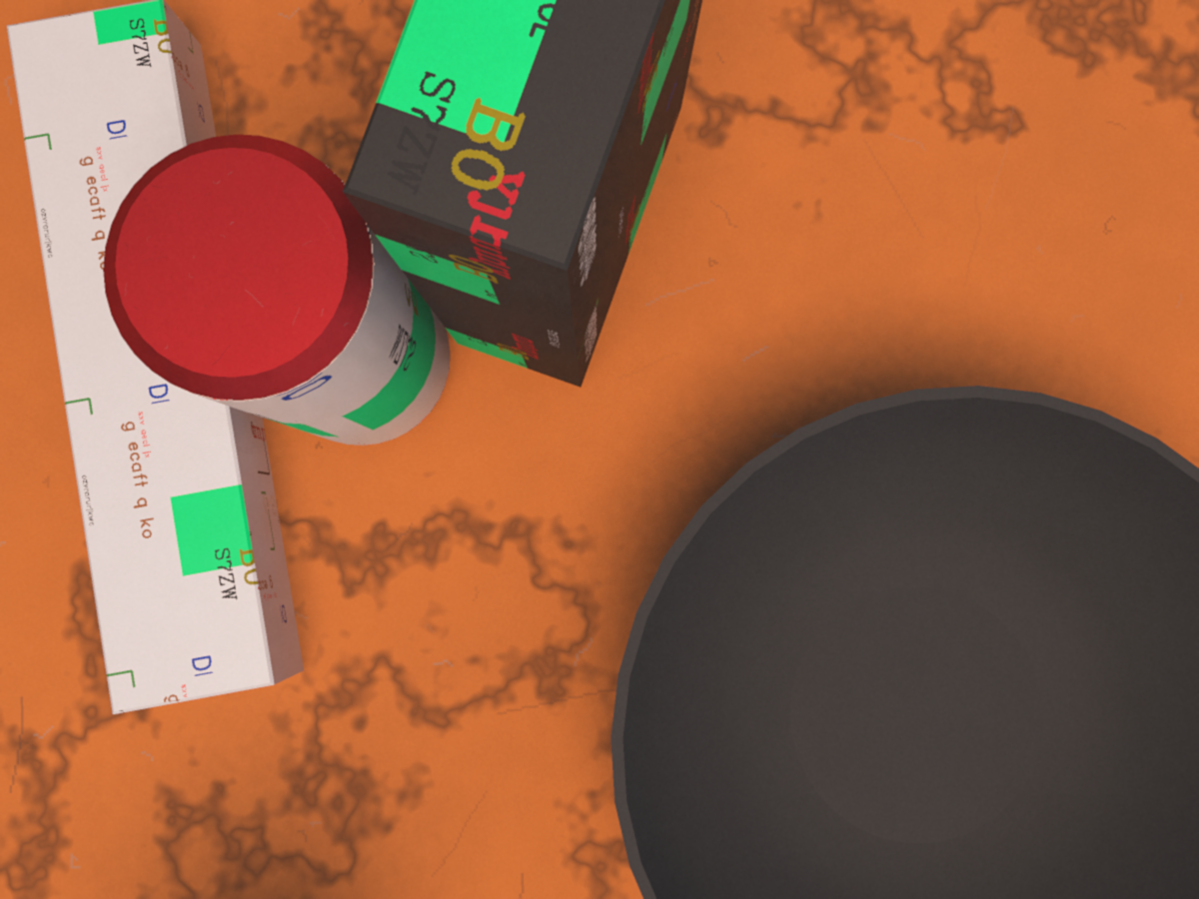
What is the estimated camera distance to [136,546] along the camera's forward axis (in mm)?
330

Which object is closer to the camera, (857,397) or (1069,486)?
(1069,486)

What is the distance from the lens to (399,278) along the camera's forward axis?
27.3 centimetres

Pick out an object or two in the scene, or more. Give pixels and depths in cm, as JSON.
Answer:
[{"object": "box", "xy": [130, 427], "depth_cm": 33.2}]

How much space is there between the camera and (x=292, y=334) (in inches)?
9.19

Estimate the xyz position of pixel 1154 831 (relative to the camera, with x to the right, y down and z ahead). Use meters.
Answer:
(0.154, 0.106, 0.337)

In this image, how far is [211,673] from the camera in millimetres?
327

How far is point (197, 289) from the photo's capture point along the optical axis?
23.4cm

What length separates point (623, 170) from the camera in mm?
243

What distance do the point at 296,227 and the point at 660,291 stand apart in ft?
0.510

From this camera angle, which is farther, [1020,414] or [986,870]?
[986,870]

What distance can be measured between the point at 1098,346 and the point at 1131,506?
0.206 ft

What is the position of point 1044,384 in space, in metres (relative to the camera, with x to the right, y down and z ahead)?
(0.135, -0.020, 0.368)

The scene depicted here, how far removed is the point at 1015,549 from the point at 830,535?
5.4 centimetres

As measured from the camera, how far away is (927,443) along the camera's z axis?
33.0 cm

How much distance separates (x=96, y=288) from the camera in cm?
33.4

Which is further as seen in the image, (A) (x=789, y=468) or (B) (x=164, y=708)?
(B) (x=164, y=708)

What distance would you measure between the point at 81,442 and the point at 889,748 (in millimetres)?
246
